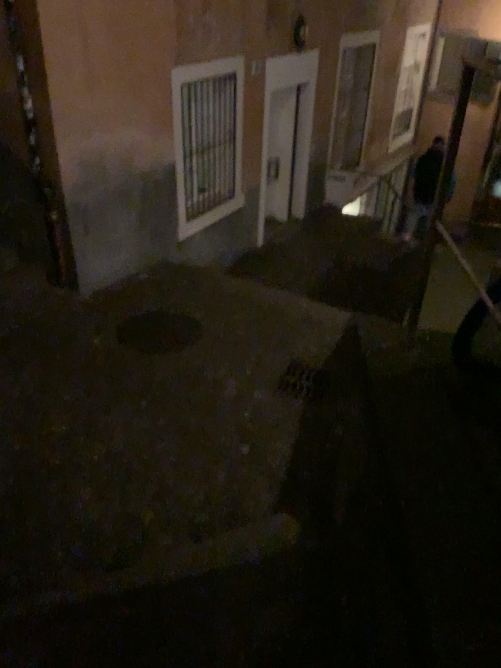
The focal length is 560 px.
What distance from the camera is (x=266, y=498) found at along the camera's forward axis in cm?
316

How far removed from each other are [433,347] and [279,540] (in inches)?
50.3

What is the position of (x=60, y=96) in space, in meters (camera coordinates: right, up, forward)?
(-1.54, 1.87, 4.52)

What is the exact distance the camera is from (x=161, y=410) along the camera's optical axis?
12.8 feet

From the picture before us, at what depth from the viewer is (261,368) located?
4.43m

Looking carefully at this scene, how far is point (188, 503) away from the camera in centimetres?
313

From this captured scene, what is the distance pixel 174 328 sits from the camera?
16.1ft

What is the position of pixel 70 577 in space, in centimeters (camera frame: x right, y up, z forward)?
(-85, -118, 263)

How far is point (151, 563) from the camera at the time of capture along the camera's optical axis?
2.69m

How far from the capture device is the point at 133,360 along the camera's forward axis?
442cm

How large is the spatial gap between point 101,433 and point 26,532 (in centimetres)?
85

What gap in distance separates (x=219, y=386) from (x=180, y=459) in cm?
83

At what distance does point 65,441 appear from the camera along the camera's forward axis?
3.56 m

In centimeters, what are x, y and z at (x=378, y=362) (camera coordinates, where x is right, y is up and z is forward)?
(43, -12, 185)

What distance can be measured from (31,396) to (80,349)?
0.67m

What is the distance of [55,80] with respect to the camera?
4.41m
